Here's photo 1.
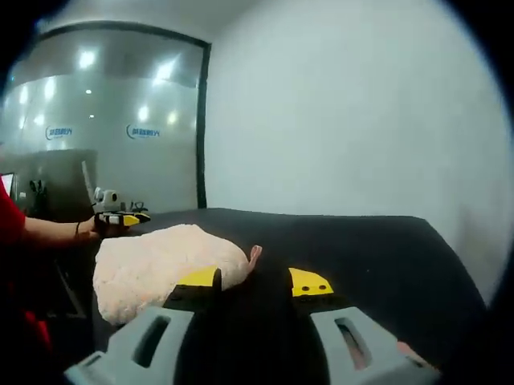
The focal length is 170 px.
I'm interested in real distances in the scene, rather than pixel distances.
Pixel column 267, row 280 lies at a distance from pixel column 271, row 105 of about 32 in.
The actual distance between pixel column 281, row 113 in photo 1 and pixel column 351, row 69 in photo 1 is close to 16 in.
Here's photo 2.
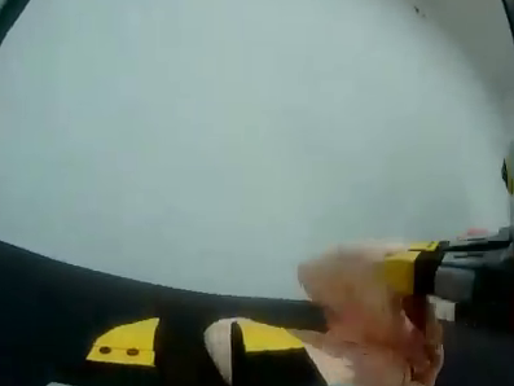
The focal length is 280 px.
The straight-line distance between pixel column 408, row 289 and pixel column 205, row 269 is 19 in.
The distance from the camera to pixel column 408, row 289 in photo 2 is 7 in.
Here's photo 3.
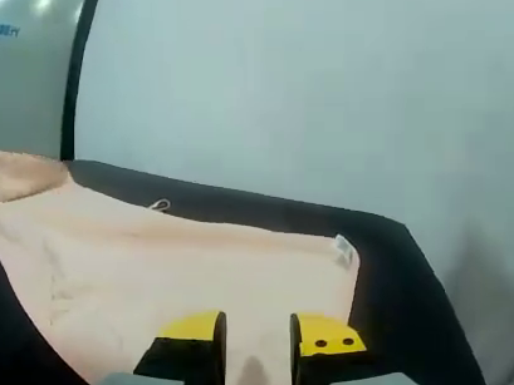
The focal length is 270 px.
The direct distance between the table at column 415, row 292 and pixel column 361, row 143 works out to 16 in.
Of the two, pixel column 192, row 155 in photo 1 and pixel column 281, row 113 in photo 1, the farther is pixel column 192, row 155 in photo 1.
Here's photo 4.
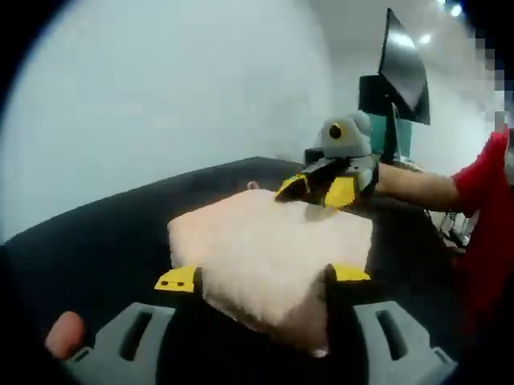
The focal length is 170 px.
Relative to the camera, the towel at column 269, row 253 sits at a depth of 5 in.
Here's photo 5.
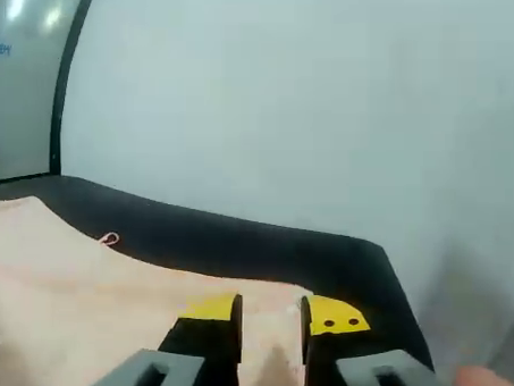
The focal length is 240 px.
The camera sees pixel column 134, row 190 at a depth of 27 in.
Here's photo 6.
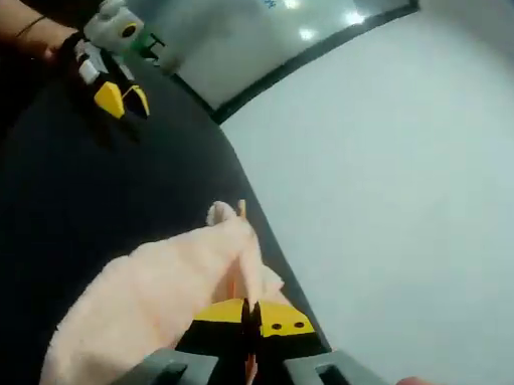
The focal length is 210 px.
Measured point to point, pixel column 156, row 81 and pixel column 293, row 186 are 23 in apart.
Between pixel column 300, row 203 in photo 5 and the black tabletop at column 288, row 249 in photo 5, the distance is 6 in.
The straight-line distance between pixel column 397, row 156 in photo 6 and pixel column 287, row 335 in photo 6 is 28 in.
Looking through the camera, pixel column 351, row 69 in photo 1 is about 18 in away.
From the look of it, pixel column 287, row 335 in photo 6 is 3 in from the camera.
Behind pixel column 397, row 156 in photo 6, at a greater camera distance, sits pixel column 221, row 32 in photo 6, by 4 in.
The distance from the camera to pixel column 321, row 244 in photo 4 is 5 in.
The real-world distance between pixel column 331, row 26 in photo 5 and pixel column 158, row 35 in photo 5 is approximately 20 in.
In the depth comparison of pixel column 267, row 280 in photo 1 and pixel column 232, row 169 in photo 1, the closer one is pixel column 267, row 280 in photo 1.
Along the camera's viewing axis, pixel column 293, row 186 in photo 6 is 29 in out.
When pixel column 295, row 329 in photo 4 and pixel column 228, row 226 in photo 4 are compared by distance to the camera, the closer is pixel column 295, row 329 in photo 4.
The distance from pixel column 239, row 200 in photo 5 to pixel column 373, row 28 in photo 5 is 21 in.
